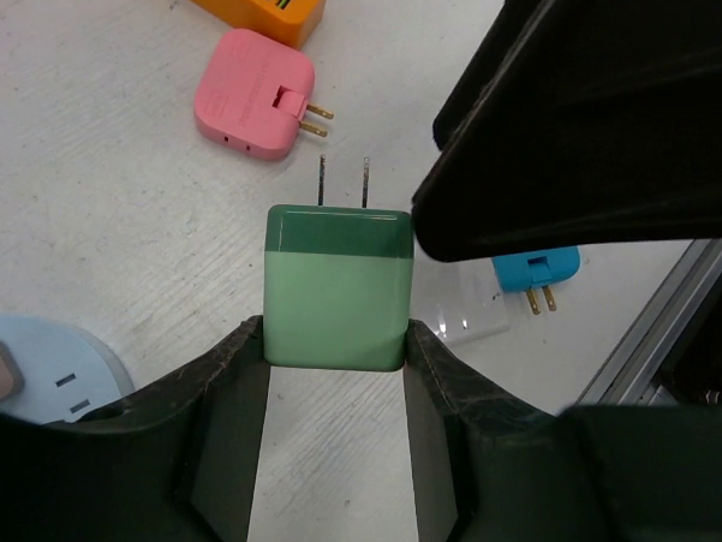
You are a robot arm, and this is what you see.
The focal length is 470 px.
point-to-point distance the pink adapter at [254, 95]–pixel [225, 99]: 16 mm.
the green plug at [338, 285] distance from pixel [358, 490]: 167 mm.
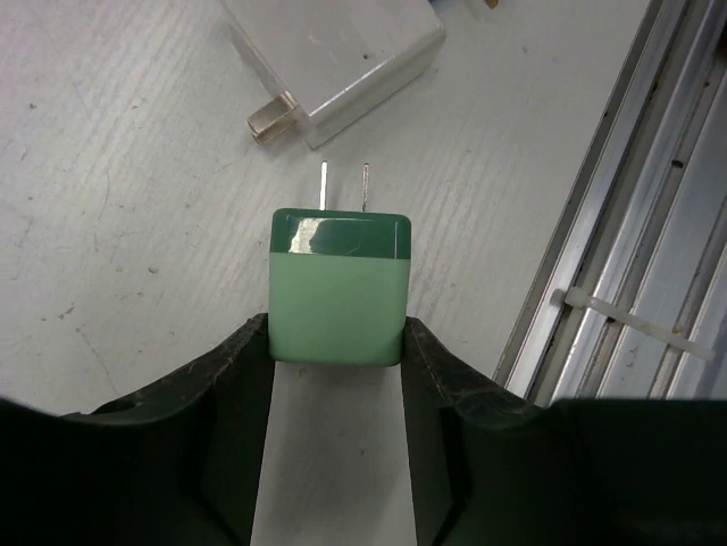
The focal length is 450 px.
point-to-point distance the table at [114, 171]–pixel [386, 322]: 114 mm.
the white adapter at [341, 51] distance from the green plug at [337, 290]: 77 mm.
